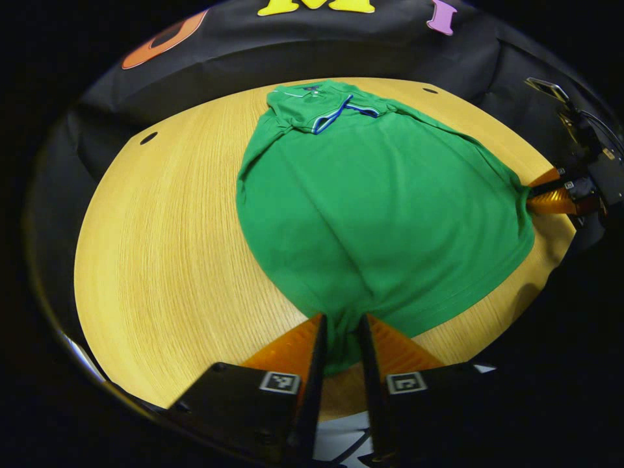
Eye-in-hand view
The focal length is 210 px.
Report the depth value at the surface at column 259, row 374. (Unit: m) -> 0.064 metres
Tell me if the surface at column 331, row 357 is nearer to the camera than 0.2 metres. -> yes
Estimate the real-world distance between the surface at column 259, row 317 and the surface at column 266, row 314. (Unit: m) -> 0.006 metres
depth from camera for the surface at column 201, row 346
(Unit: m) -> 0.132 metres
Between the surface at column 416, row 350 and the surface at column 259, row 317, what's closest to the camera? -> the surface at column 416, row 350
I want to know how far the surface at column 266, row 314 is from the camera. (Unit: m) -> 0.144 metres
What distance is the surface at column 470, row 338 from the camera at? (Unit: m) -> 0.113 metres
